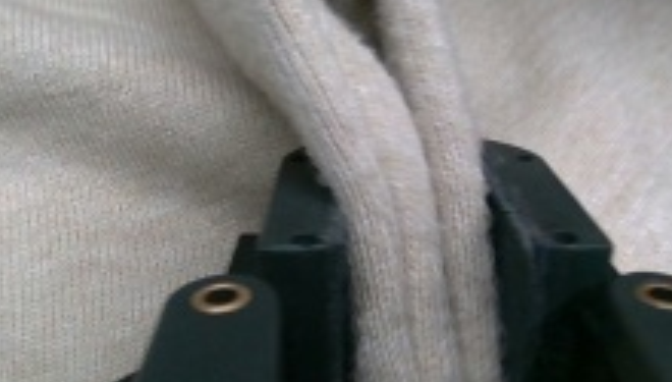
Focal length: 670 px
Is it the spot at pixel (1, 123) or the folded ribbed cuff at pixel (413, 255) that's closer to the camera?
The folded ribbed cuff at pixel (413, 255)
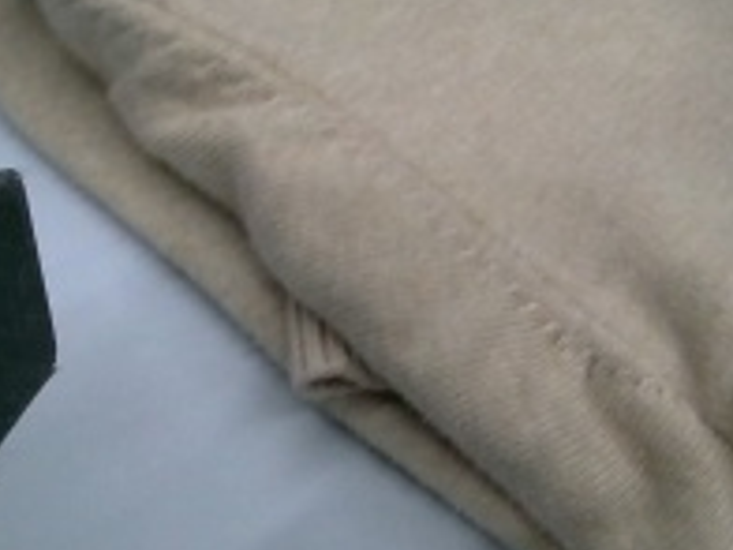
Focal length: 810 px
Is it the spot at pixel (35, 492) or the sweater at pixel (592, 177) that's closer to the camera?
The spot at pixel (35, 492)
